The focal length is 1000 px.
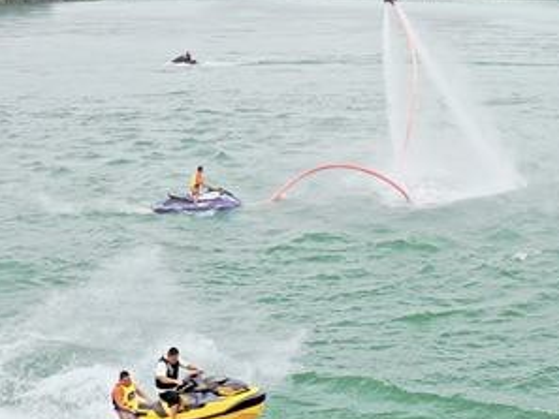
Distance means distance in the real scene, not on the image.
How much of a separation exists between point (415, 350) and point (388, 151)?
101 ft

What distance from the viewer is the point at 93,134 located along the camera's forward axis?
6864cm

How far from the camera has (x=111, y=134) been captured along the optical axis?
68.7m

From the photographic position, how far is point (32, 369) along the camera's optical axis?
1236 inches

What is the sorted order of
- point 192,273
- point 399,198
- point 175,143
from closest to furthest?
point 192,273, point 399,198, point 175,143

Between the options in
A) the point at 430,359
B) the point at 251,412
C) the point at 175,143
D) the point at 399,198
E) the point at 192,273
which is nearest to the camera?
the point at 251,412

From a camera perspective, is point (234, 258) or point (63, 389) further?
point (234, 258)

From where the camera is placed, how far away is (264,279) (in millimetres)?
38921

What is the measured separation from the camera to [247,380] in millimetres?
30617

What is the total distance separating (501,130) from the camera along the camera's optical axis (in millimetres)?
67692

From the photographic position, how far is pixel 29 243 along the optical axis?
144ft

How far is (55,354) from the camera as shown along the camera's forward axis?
32.5m

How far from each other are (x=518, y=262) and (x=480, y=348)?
8733mm

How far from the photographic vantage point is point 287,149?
63038 millimetres

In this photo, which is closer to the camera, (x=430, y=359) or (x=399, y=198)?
(x=430, y=359)

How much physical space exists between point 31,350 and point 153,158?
95.2 feet

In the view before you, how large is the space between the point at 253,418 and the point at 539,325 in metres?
11.9

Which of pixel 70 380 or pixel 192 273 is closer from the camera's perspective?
pixel 70 380

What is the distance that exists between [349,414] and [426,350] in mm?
4622

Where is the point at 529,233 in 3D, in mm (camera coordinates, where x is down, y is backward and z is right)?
(1094, -43420, 11019)

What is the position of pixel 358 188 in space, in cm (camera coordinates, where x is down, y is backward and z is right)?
(-108, -5193, 414)

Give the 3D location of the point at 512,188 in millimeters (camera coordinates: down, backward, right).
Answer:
(-1055, -51248, 12141)

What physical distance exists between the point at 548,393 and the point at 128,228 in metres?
23.0
